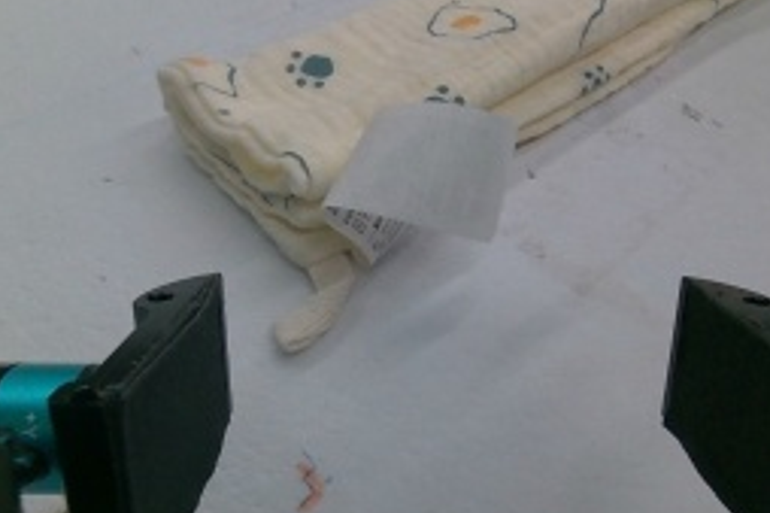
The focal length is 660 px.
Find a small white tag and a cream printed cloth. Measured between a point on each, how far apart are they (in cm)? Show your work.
Small white tag: at (422, 177), depth ≈ 15.2 cm
Cream printed cloth: at (516, 37), depth ≈ 21.0 cm
Gap across the image ≈ 6.4 cm
Depth gap = 21.0 − 15.2 = 5.8 cm
Total distance = √(gap across the image² + depth gap²) = √(6.4² + 5.8²) = 8.6 cm
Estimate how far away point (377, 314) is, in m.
0.17
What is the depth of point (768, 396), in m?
0.08
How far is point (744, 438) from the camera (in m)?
0.08
